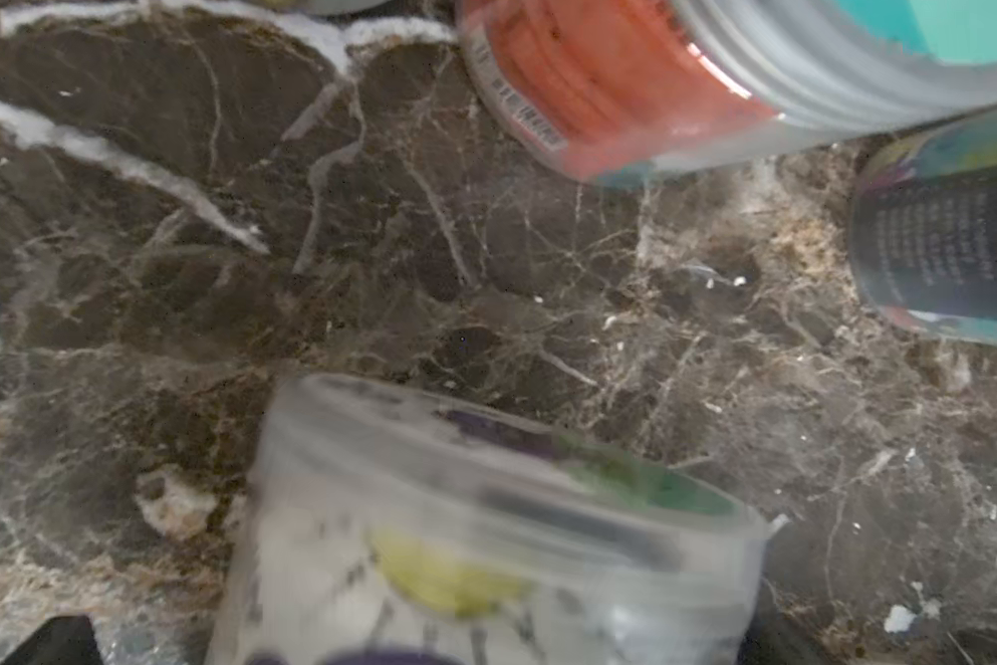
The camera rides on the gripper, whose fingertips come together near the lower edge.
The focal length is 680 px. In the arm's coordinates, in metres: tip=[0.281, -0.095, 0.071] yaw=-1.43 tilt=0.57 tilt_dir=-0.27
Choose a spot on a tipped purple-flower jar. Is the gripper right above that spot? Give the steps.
Tipped purple-flower jar: at (451, 664)
Spot straight below the gripper: (415, 654)
Error right in the image ≈ -0.003 m
Error up in the image ≈ 0.010 m
Image right, in the arm's axes = (cos(yaw), sin(yaw)) = (cos(-1.43), sin(-1.43)) = (0.140, -0.990)
Image up, in the arm's axes = (-sin(yaw), cos(yaw)) = (0.990, 0.140)
Move = error right · image right + error up · image up = -0.003 · (0.140, -0.990) + 0.010 · (0.990, 0.140) = (0.009, 0.004) m
Goal = tip + move = (0.281, -0.095) + (0.009, 0.004) = (0.290, -0.091) m
Length of the move = √(0.009² + 0.004²) = 0.010 m
Lined up (within 0.02 m)? 0.010 < 0.02, so yes
